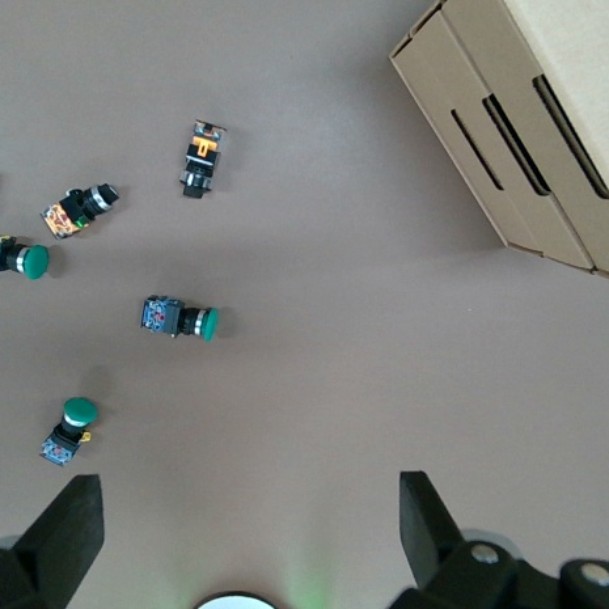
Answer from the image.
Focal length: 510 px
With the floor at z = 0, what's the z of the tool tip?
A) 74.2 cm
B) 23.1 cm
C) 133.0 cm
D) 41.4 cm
D
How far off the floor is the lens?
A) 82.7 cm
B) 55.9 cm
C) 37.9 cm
B
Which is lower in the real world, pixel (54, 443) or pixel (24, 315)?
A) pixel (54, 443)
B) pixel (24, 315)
B
